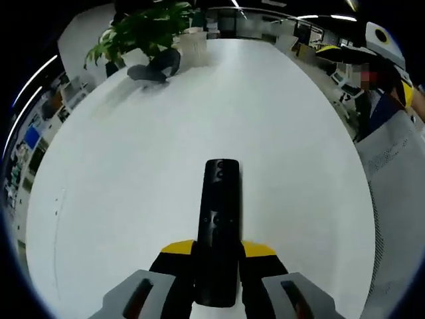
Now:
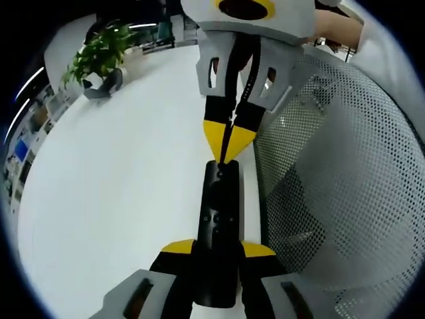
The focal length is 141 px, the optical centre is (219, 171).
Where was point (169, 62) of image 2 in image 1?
[226, 53]
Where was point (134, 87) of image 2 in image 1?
[203, 75]
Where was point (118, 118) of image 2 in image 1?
[213, 117]
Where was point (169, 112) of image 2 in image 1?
[298, 131]
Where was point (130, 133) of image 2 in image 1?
[260, 150]
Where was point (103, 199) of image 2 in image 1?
hidden
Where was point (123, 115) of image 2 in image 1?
[220, 114]
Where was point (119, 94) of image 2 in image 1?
[182, 80]
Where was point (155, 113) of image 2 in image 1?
[280, 127]
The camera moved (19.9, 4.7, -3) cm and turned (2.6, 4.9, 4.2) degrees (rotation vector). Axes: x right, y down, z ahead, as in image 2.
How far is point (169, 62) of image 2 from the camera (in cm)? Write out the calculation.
In image 1: (226, 53)
Lens distortion: too large to triangulate
Depth by eye ≈ 50.2 cm
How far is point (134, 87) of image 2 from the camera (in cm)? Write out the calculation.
In image 1: (203, 75)
Lens distortion: too large to triangulate
Depth by eye ≈ 34.5 cm
